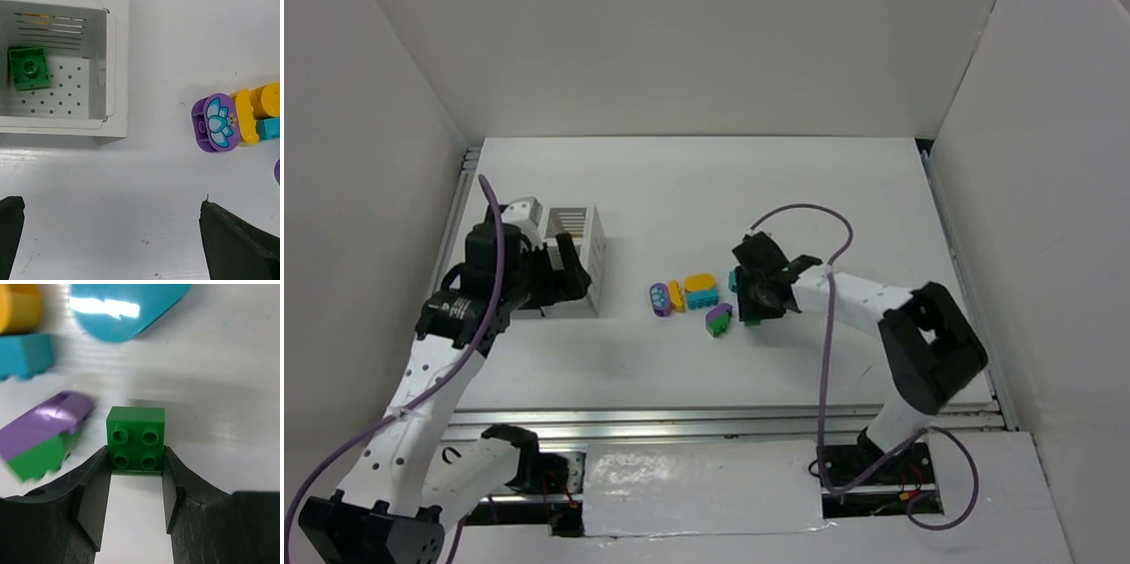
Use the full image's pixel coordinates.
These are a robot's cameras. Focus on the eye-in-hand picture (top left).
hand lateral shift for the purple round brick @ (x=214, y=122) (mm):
102 right
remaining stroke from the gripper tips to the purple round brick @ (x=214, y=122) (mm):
177
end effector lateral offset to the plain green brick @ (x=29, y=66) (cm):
8 left
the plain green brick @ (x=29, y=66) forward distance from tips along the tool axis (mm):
182
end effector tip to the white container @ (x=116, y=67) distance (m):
0.11
